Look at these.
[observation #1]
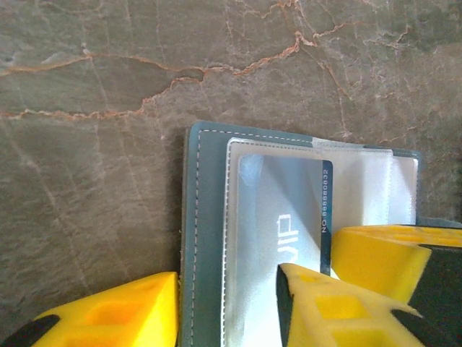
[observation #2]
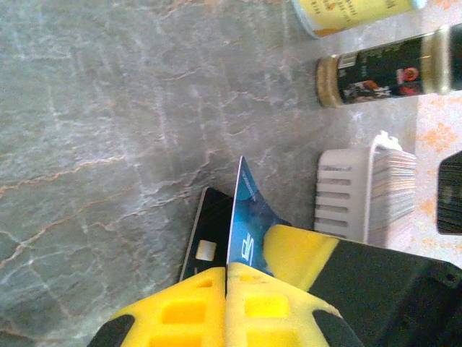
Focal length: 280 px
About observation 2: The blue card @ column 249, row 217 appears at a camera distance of five inches.
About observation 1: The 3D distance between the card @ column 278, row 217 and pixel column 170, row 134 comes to two inches.
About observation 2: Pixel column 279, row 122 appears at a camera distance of seven inches.
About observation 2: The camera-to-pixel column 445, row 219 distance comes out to six inches.
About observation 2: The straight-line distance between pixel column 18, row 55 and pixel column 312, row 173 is seven inches.
